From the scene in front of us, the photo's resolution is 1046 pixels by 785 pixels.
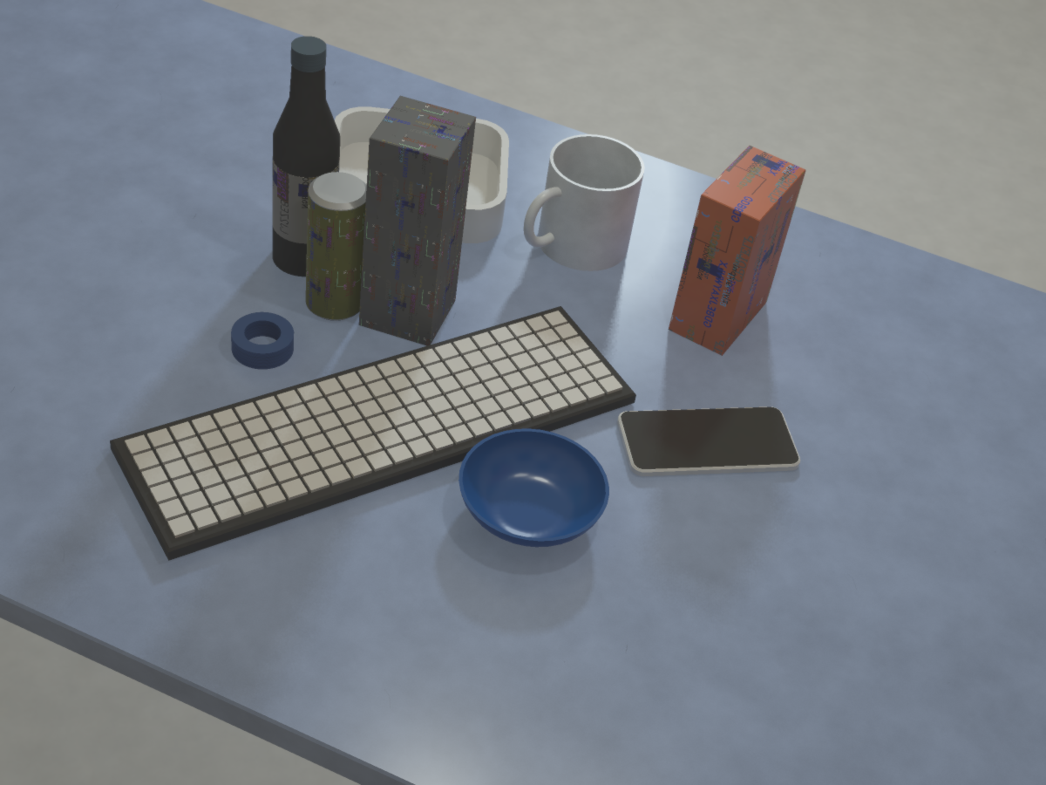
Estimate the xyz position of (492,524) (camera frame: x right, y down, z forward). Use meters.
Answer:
(-0.024, 0.104, 1.199)

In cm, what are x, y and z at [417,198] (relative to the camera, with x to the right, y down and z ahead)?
(-8.8, -16.3, 128.2)

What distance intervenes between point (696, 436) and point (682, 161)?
1.786 metres

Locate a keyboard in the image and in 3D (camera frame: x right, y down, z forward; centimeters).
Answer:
(362, 429), at (-13.5, 3.1, 128.1)

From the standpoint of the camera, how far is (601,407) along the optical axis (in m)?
1.343

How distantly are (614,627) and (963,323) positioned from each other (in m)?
0.545

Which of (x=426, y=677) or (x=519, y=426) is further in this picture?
(x=519, y=426)

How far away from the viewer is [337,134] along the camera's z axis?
136.1 centimetres

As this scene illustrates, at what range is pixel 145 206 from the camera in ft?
4.878

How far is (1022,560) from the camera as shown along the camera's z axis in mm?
1285

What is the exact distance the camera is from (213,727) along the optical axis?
1989 mm

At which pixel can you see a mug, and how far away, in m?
(584, 212), 1.446 m

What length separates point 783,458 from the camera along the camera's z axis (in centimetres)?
132.7

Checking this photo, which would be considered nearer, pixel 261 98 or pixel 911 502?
pixel 911 502

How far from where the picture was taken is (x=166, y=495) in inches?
47.39

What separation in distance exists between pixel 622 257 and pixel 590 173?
9.1 cm

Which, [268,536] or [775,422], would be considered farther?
[775,422]

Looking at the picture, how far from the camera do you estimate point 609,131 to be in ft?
10.134

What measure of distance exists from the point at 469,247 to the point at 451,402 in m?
0.236
